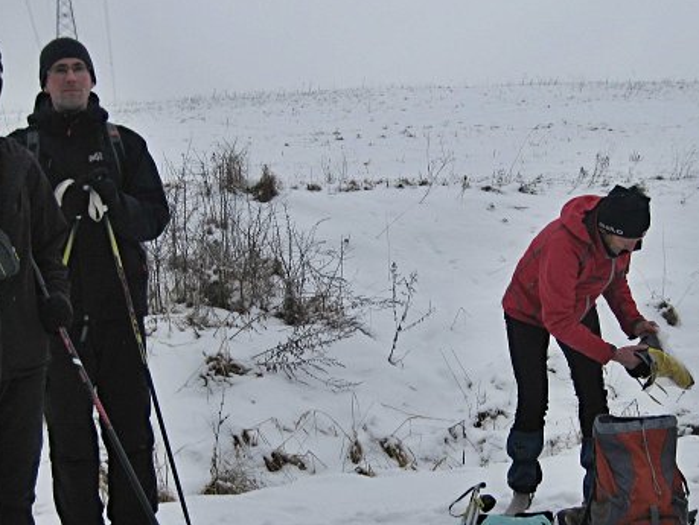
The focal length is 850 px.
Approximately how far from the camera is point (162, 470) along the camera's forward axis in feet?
18.3

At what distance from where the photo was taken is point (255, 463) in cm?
603

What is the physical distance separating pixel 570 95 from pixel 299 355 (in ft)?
58.1

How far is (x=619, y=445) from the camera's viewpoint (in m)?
3.96

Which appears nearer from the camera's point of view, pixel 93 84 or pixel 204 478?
pixel 93 84

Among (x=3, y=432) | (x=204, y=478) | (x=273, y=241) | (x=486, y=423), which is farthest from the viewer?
(x=273, y=241)

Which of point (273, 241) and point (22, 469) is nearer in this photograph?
point (22, 469)

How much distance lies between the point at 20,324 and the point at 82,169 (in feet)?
3.25

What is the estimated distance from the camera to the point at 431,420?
675cm

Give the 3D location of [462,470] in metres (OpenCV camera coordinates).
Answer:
(0.74, 1.37, 5.47)

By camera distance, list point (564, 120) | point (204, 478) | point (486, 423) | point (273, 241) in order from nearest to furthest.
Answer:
point (204, 478), point (486, 423), point (273, 241), point (564, 120)

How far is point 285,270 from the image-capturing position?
824 centimetres

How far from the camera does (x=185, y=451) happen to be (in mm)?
5963

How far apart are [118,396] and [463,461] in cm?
316

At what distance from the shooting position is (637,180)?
476 inches

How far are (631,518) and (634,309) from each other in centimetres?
125

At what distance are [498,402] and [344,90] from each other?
2000cm

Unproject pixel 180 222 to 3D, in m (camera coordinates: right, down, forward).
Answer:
(-1.73, -0.40, 9.05)

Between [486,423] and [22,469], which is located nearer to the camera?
[22,469]

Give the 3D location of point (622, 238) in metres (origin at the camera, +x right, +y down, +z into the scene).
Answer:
(1.35, -0.12, 4.12)

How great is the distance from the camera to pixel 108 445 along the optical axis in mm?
3905

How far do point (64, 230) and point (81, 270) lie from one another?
0.34 m

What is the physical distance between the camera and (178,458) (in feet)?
19.3
